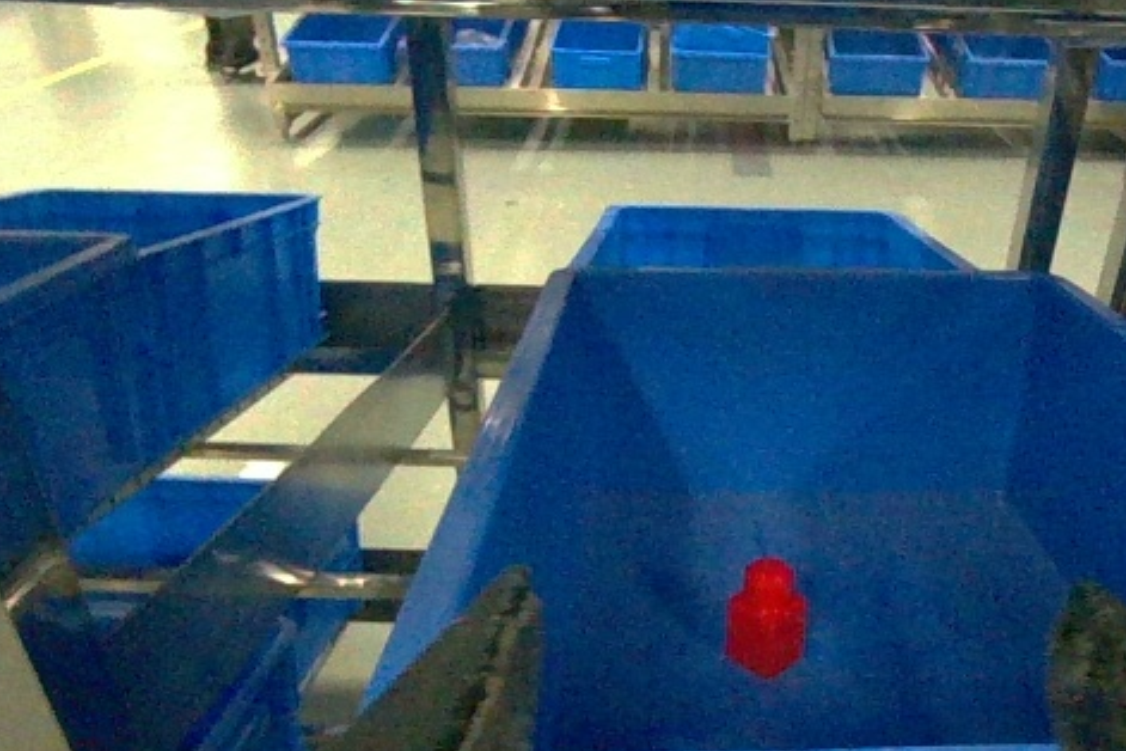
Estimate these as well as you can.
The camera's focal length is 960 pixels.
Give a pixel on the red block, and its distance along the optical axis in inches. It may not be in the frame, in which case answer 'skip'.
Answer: (766, 618), 19.6 inches
